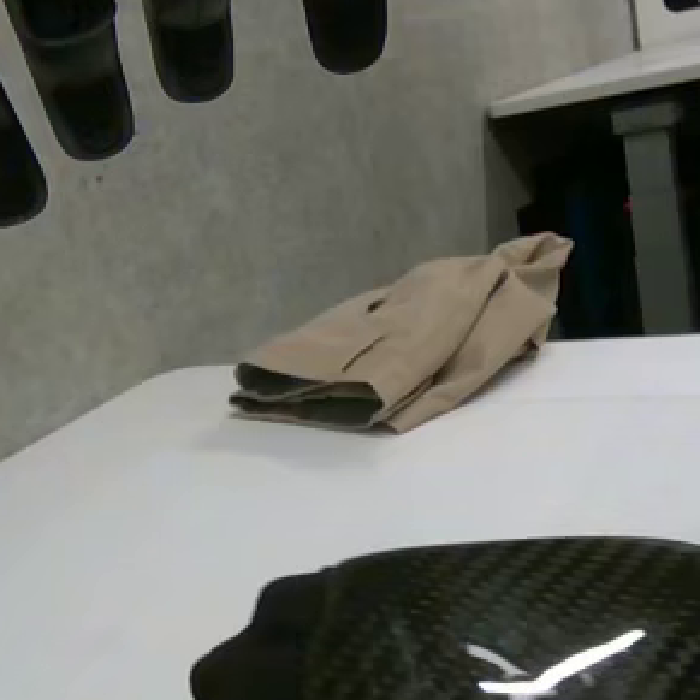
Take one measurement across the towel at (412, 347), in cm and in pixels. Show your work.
Actual size ~ 25.3 cm
Edges: (274, 417), (558, 275)
Size in pixels = sqrt((558 - 274)**2 + (417 - 275)**2) = 318 px
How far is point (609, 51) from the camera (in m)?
2.421
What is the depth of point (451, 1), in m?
1.632
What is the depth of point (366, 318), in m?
0.751
